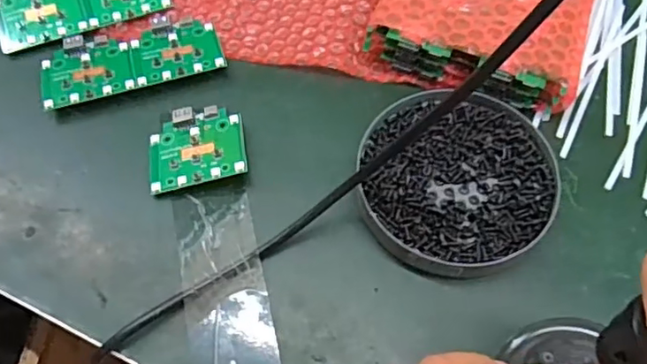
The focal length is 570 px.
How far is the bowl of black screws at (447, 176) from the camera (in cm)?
33.9
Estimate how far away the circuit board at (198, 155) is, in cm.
35.4
